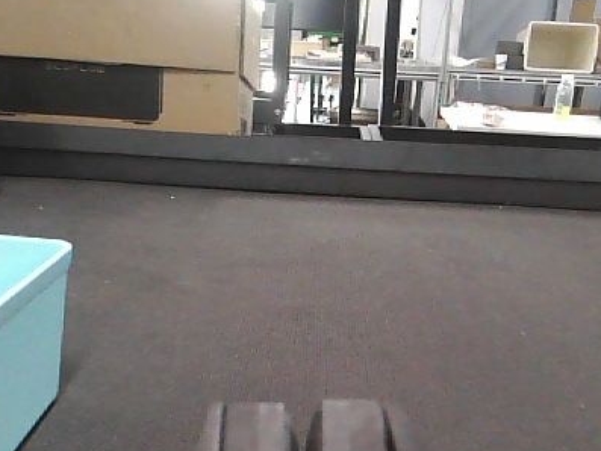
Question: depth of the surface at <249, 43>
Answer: 116.3 centimeters.

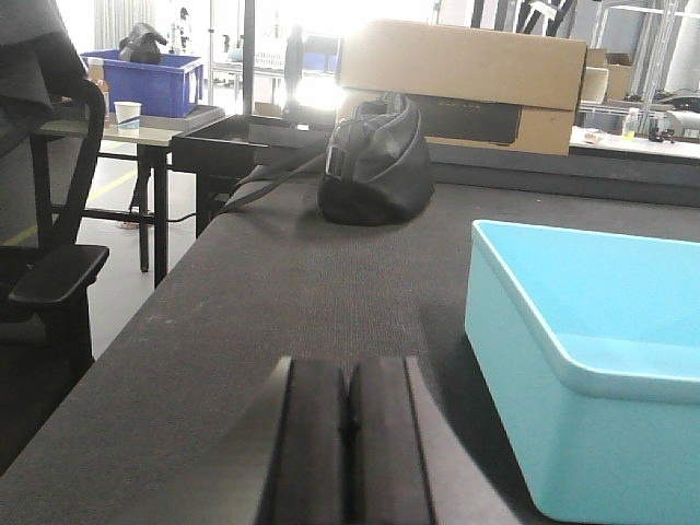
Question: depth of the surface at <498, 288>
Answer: 38.8 centimeters.

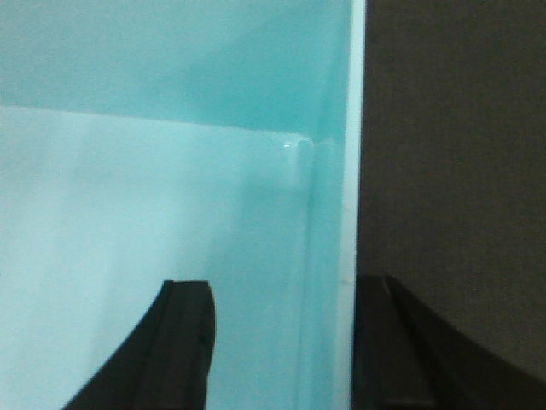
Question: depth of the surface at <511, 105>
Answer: 28.6 centimeters.

